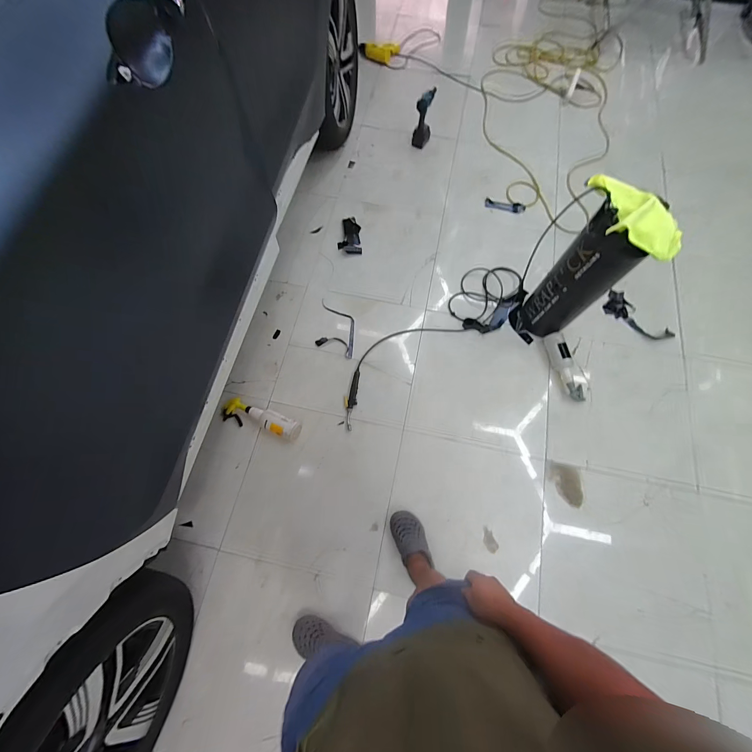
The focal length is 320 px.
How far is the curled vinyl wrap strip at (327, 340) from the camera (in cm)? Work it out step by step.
Endpoints: (321, 300), (350, 359)
Actual span ≈ 31.6 cm
Span in pixels = √((350 − 321)² + (359 − 300)²) = 66 px
Depth = focal length × actual span ÷ span in pixels = 320 × 31.6 ÷ 66 = 153.2 cm
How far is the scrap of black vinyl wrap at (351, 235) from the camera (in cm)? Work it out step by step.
Endpoints: (348, 217), (350, 254)
Actual span ≈ 19.9 cm
Span in pixels = √((350 − 348)² + (254 − 217)²) = 37 px
Depth = focal length × actual span ÷ span in pixels = 320 × 19.9 ÷ 37 = 172.1 cm
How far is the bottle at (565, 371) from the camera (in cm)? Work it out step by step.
Endpoints: (549, 335), (585, 400)
Actual span ≈ 33.4 cm
Span in pixels = √((585 − 549)² + (400 − 335)²) = 74 px
Depth = focal length × actual span ÷ span in pixels = 320 × 33.4 ÷ 74 = 144.4 cm
